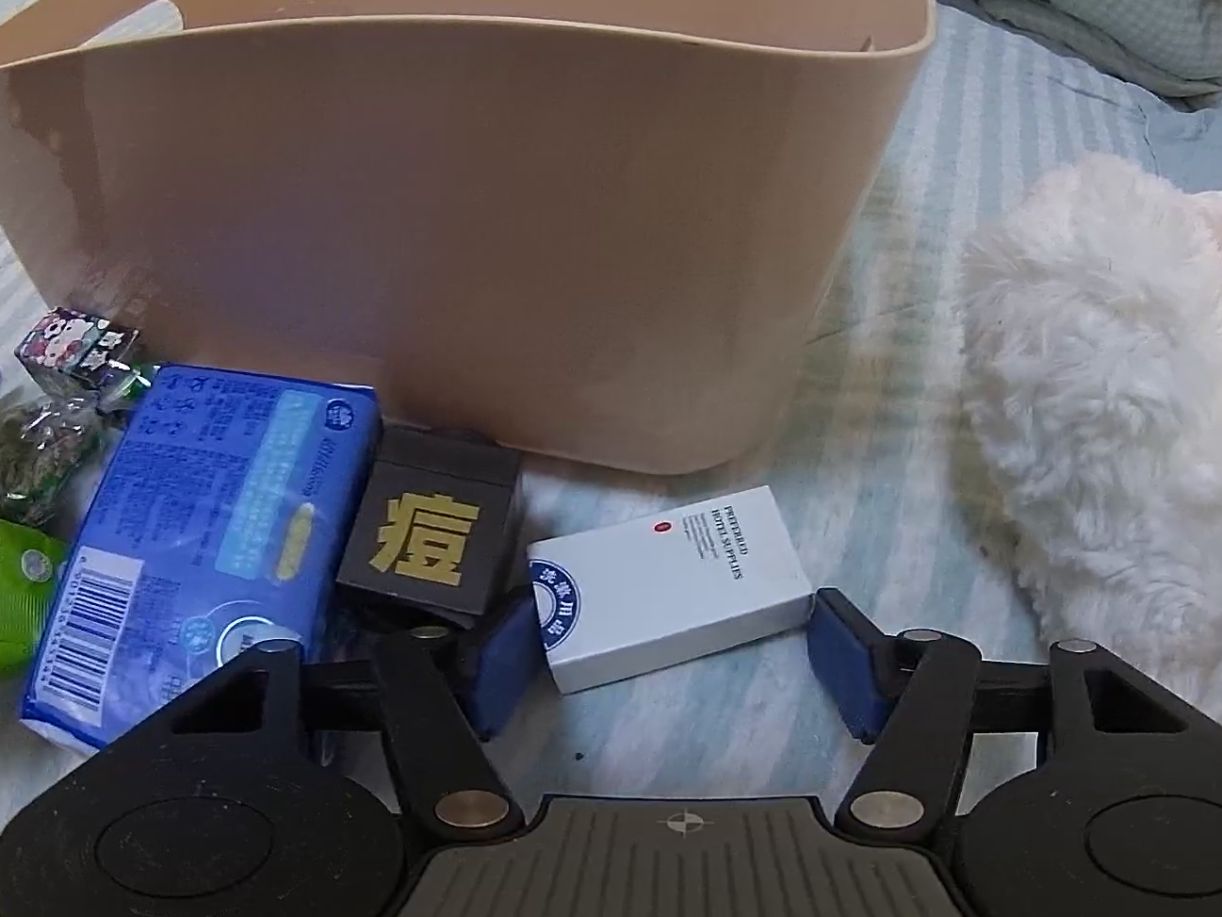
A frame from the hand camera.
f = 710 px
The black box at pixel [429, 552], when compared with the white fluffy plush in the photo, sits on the left.
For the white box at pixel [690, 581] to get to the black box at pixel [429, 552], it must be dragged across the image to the left.
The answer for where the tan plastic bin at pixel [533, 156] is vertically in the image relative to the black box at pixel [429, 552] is up.
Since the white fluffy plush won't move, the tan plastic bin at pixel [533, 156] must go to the right in the image to meet it.
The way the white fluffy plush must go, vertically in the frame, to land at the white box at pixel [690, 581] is down.
